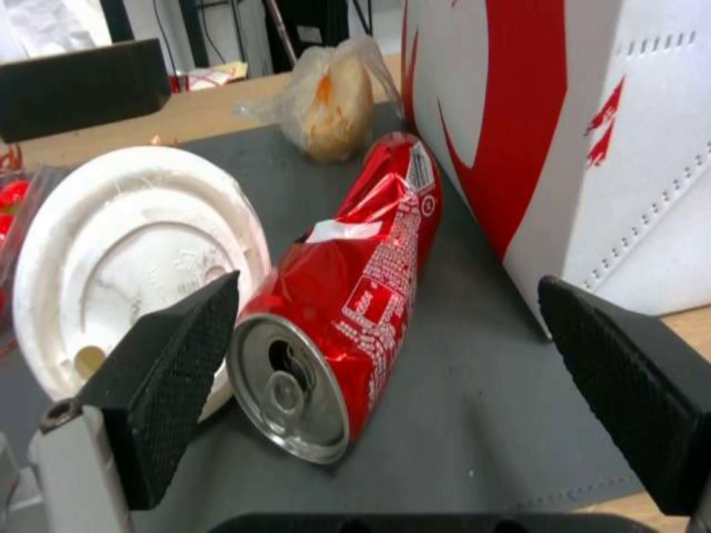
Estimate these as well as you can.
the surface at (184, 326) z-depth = 0.09 meters.
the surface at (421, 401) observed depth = 0.16 meters.
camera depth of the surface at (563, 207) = 0.15 meters.
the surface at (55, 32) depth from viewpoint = 0.50 meters.
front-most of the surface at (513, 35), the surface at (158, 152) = The surface at (158, 152).
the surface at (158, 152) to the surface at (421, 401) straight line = 0.13 meters.
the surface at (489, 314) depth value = 0.20 meters.
